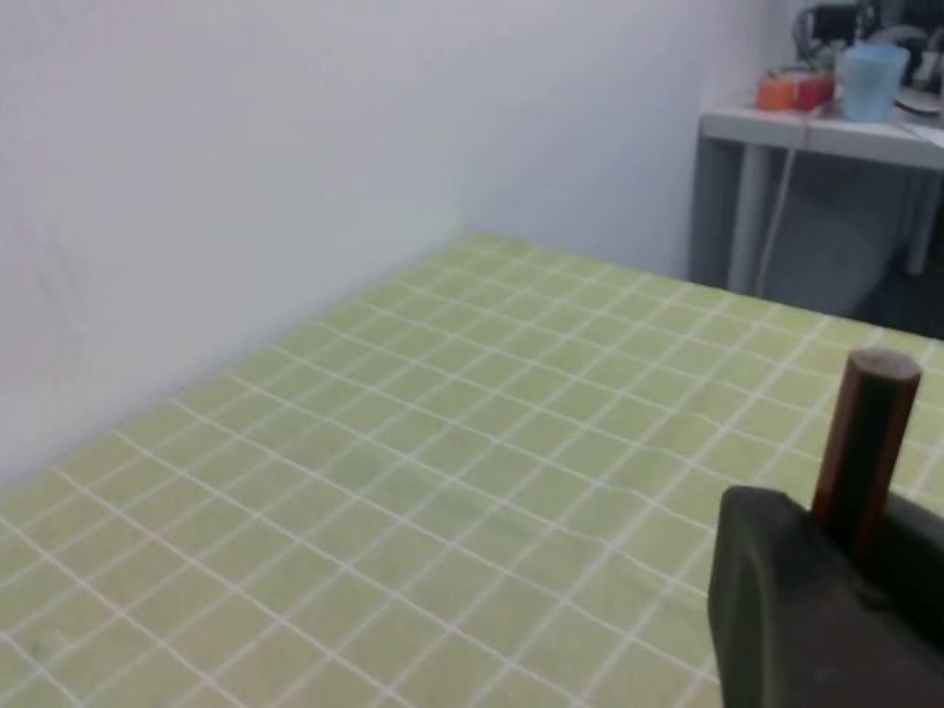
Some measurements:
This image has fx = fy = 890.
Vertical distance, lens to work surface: 36 cm
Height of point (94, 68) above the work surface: 24 cm
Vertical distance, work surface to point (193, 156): 17 cm
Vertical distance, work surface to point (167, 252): 11 cm
